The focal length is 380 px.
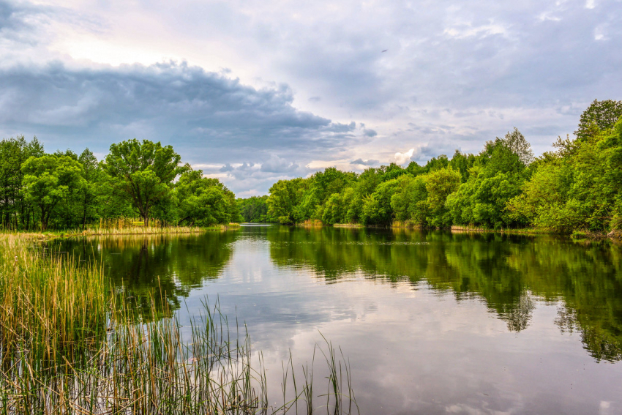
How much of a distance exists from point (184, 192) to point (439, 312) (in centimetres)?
7265

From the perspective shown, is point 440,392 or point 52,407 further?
point 440,392

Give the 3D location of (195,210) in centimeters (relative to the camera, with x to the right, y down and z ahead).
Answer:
(-2357, 59, 7644)

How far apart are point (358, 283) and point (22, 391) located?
1313 centimetres

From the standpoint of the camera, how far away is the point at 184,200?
7506cm

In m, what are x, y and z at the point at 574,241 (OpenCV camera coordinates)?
(27.62, 3.52, 39.38)

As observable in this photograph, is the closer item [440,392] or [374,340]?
[440,392]

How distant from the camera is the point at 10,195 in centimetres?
5097

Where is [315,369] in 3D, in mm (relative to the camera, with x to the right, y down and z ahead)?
(91, 3124, 7234)

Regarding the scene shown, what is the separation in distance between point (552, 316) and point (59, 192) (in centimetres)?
5422

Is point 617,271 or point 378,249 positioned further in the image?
point 378,249

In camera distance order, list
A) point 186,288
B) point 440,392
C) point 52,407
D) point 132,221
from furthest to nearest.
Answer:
point 132,221, point 186,288, point 440,392, point 52,407

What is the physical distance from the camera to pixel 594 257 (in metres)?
24.6

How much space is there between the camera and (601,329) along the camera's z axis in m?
9.51

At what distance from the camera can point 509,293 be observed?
46.3ft

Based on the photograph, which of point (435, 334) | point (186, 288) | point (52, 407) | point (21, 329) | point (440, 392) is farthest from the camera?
point (186, 288)

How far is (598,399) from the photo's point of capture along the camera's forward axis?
607cm

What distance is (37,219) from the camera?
187ft

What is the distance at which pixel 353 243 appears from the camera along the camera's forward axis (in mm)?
41938

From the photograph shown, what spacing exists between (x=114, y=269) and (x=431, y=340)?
55.8 ft

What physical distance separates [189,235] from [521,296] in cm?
5420

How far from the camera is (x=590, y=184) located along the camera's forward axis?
134 feet

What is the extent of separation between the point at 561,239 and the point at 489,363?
139 ft
